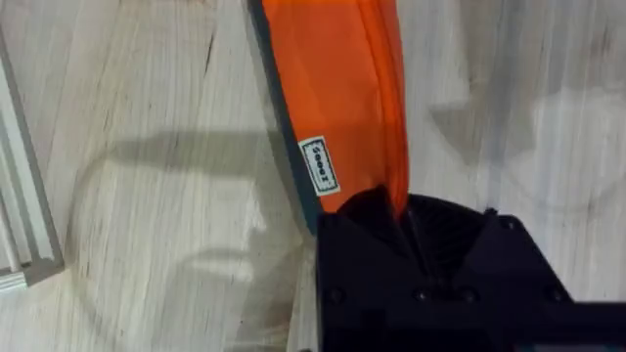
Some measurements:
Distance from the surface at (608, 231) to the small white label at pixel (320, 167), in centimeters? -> 29.0 centimeters
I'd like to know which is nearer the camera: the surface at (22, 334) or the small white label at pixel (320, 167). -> The small white label at pixel (320, 167)
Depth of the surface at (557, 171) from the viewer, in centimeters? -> 31.2 centimeters
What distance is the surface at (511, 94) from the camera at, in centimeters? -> 30.6 centimeters
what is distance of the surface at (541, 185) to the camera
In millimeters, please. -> 309 millimeters
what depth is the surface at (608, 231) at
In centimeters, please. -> 31.9 centimeters
